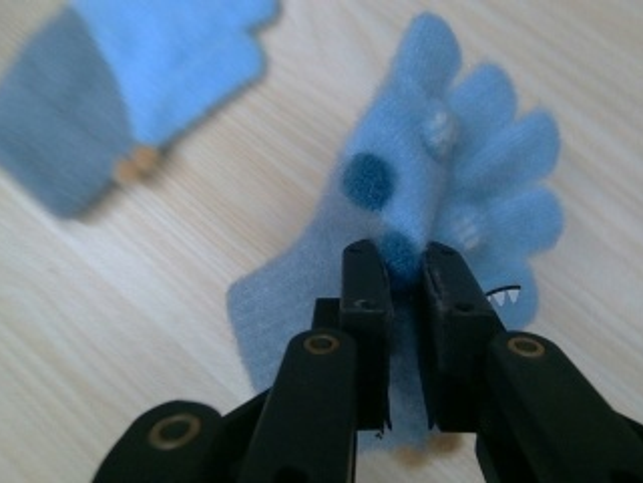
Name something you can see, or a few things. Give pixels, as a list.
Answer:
- blue glove [451,172]

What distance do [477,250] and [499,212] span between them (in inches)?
0.48

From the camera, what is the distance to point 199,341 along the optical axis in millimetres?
177

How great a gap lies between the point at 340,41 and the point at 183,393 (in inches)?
6.17

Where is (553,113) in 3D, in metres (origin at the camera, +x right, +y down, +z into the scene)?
(0.095, -0.052, 0.171)

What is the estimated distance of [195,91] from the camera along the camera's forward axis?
17.8 cm

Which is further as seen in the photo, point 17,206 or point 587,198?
point 17,206

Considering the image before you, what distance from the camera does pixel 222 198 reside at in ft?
0.595

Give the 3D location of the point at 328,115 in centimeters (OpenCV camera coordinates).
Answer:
(0.3, -5.2, 18.0)

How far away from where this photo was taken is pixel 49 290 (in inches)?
7.26

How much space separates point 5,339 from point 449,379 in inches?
7.38

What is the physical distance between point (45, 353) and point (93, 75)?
0.112m

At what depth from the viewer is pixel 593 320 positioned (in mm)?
163

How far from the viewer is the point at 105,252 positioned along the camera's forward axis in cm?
18.4

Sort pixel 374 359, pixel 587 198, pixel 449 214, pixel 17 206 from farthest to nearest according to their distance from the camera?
pixel 17 206 → pixel 587 198 → pixel 449 214 → pixel 374 359

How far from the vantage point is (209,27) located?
180 millimetres

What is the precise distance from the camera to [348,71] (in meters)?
0.181

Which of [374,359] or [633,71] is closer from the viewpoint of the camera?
[374,359]
